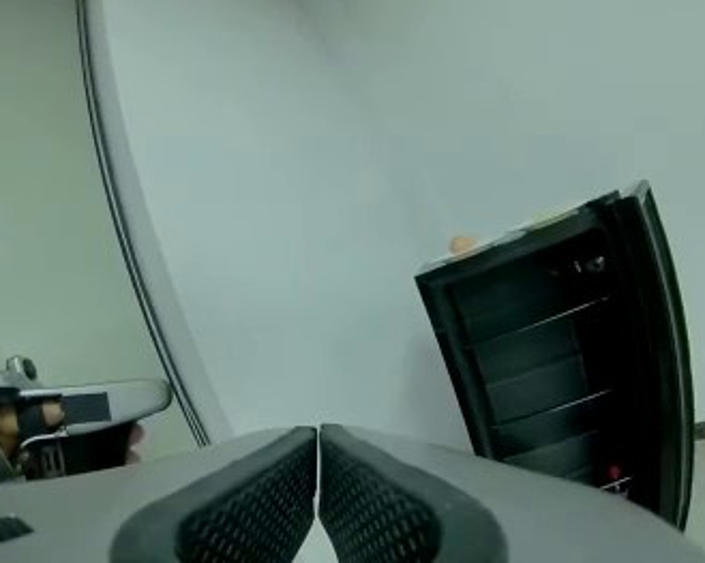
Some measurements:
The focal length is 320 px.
**Question:** Let me know whether pixel (127, 219) is farther from the camera than 100cm.
**Answer:** No

**Question:** In this image, which is closer: pixel (566, 95) or pixel (183, 285)?
**Answer:** That's pixel (183, 285).

**Question:** What depth does the camera see pixel (489, 320) at?
**Answer:** The depth is 84.6cm.

**Question:** how far away is pixel (127, 219) from pixel (183, 285)
**Answer:** It comes to 25.8cm.

